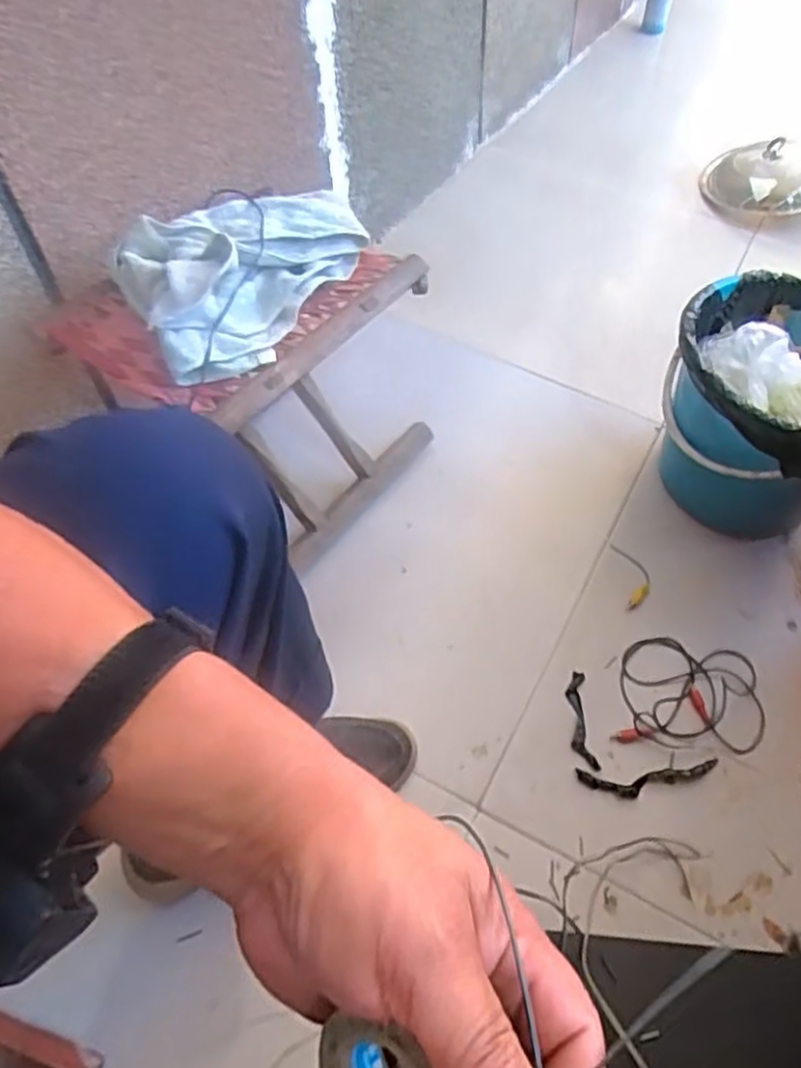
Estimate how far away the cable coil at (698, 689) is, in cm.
83.2
